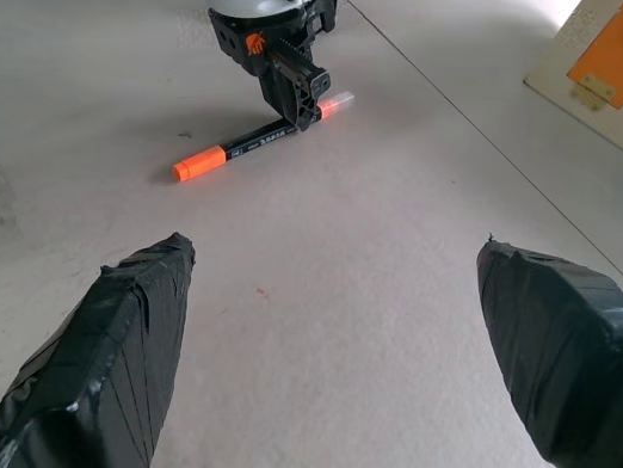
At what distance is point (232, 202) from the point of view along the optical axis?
0.27m

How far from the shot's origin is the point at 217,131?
293 mm

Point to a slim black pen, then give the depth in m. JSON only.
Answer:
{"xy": [250, 142], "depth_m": 0.282}

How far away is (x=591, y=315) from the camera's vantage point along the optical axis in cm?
6.7

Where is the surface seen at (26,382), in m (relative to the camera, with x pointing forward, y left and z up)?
(0.057, 0.036, -0.019)

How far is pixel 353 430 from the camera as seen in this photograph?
0.21m

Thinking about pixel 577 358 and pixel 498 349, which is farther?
pixel 498 349

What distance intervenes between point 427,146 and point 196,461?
0.780 feet

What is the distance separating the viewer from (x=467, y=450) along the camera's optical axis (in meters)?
0.21

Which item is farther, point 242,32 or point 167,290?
point 242,32

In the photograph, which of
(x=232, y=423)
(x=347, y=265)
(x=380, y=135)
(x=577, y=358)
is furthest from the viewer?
(x=380, y=135)

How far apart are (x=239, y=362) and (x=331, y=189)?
119mm

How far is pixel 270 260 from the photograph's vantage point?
0.25 metres

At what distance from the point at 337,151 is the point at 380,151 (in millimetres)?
30

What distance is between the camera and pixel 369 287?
0.25 meters

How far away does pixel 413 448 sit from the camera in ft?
0.70

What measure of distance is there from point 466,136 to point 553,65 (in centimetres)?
9.5

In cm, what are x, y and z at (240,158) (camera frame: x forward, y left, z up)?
(28.6, 4.4, 4.7)
